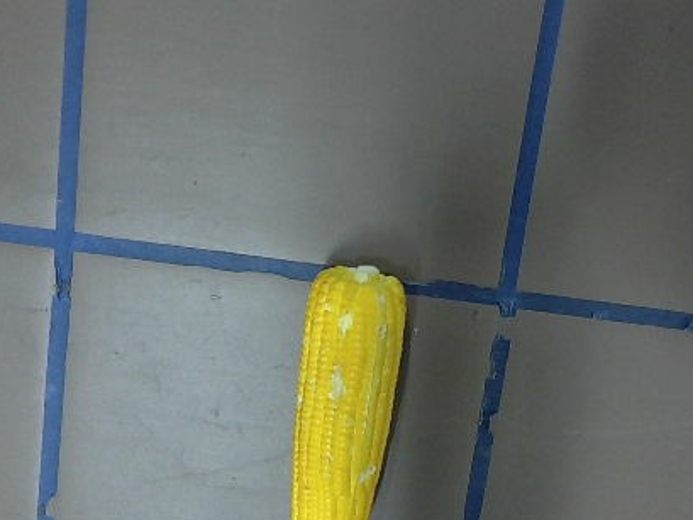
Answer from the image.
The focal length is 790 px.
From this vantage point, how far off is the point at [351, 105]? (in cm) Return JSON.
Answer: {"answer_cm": 41}
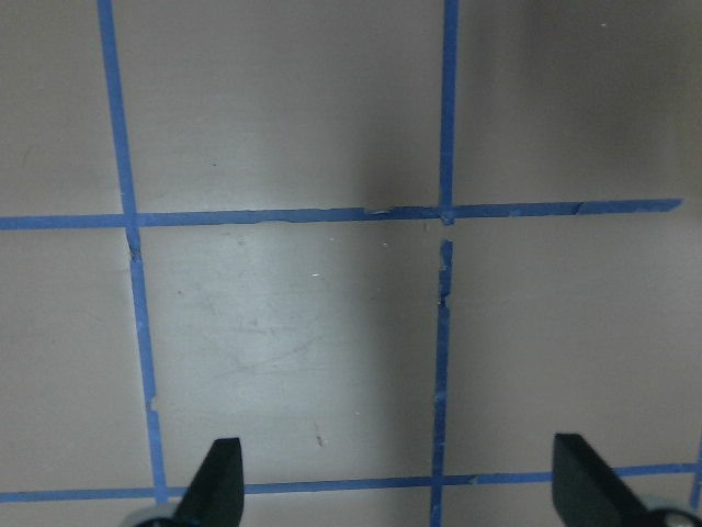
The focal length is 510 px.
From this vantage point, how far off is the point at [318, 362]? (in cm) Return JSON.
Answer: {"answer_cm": 43}
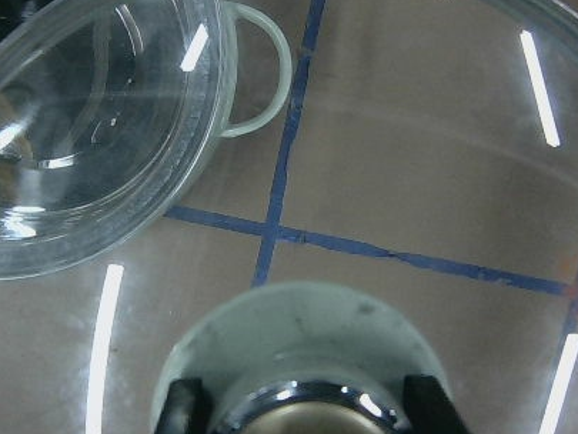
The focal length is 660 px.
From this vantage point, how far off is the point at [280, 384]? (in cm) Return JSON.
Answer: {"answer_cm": 13}
